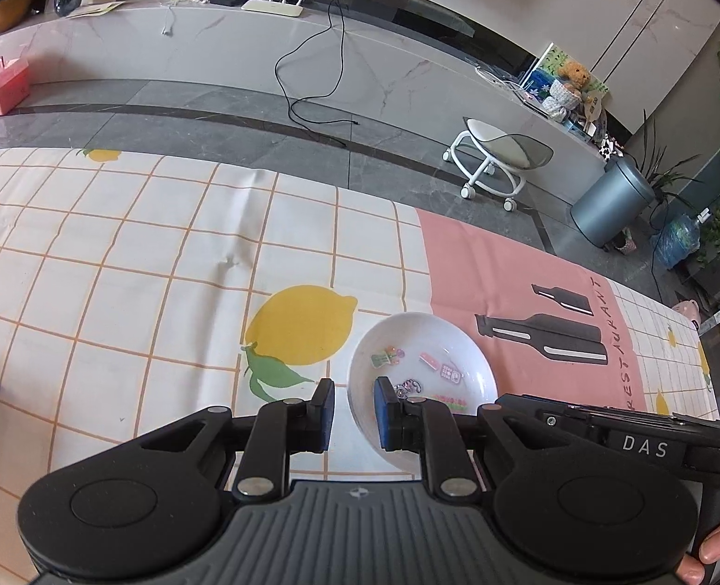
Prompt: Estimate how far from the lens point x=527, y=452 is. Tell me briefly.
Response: Depth: 0.066 meters.

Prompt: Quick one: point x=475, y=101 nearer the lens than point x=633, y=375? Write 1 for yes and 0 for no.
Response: 0

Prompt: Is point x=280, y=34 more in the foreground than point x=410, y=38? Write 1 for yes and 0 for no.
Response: 1

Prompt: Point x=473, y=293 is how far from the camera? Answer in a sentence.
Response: I'd say 0.251 meters.

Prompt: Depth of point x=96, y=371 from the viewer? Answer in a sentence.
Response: The depth is 0.136 meters.

